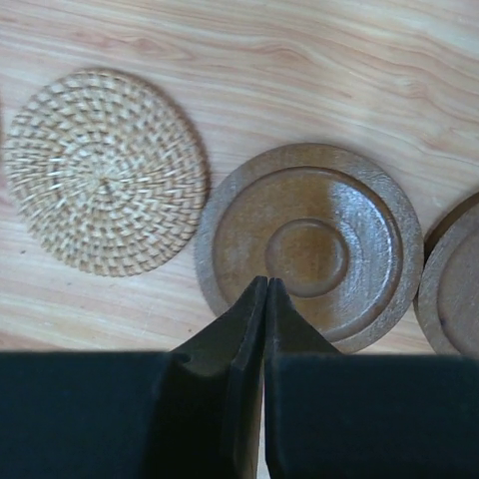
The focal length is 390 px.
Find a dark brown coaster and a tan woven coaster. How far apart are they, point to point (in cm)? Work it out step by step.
Dark brown coaster: pixel (312, 217), depth ≈ 18.1 cm
Tan woven coaster: pixel (106, 167), depth ≈ 18.4 cm
Gap across the image ≈ 10.1 cm
Depth gap = 18.4 - 18.1 = 0.3 cm
Total distance = √(gap across the image² + depth gap²) = √(10.1² + 0.3²) = 10.1 cm
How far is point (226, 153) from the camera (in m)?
0.18
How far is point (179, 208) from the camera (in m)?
0.19
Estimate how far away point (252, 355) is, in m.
0.08
